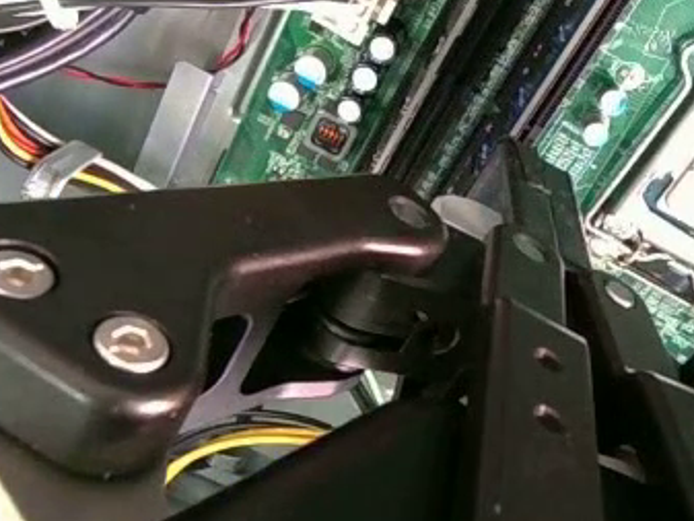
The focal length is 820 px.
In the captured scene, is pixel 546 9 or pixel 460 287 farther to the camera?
pixel 546 9

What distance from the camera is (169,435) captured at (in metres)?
0.077

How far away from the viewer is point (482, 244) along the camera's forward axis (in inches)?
5.06

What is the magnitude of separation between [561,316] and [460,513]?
0.138 ft

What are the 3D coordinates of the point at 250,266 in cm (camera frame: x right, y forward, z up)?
(-1.1, 9.4, -0.1)

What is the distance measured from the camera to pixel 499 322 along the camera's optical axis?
3.78 inches

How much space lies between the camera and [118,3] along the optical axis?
150 millimetres

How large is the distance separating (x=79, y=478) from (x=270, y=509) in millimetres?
18

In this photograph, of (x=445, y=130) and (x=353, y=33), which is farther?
(x=445, y=130)

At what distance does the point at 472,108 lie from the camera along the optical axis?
0.196 m

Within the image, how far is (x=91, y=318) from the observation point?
7.7 cm

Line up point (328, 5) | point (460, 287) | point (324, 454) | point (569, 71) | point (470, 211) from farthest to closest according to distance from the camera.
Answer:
point (569, 71)
point (328, 5)
point (470, 211)
point (460, 287)
point (324, 454)

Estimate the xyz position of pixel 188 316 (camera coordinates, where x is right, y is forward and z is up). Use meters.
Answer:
(-0.015, 0.082, -0.005)

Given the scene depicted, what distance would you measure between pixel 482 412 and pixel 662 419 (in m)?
0.026

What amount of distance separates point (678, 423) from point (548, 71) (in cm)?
11.4

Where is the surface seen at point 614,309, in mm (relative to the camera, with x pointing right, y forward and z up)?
(40, 120, -8)

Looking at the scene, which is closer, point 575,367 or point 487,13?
point 575,367

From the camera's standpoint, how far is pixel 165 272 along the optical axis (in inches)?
3.38

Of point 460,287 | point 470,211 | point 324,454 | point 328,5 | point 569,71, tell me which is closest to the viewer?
point 324,454

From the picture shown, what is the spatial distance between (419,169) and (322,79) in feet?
0.108

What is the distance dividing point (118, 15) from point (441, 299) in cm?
9.1

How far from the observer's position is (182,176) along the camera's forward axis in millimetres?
238

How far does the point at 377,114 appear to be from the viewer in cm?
20.1
